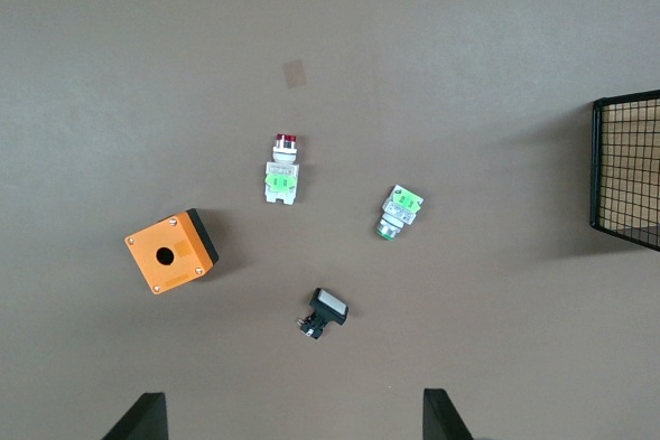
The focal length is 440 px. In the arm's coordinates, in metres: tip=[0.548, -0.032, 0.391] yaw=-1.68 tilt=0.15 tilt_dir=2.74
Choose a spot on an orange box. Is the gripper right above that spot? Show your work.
Orange box: at (173, 253)
Going straight down, the gripper lands at: (330, 212)
Error right in the image ≈ -0.185 m
Error up in the image ≈ -0.037 m
Image right, in the arm's axes = (cos(yaw), sin(yaw)) = (cos(-1.68), sin(-1.68)) = (-0.109, -0.994)
Image up, in the arm's axes = (-sin(yaw), cos(yaw)) = (0.994, -0.109)
Move = error right · image right + error up · image up = -0.185 · (-0.109, -0.994) + (-0.037) · (0.994, -0.109) = (-0.017, 0.188) m
Target = tip + move = (0.548, -0.032) + (-0.017, 0.188) = (0.531, 0.156) m
Distance to move = √((-0.017)² + 0.188²) = 0.189 m
Lined up (within 0.02 m)? 0.189 ≥ 0.02, so no
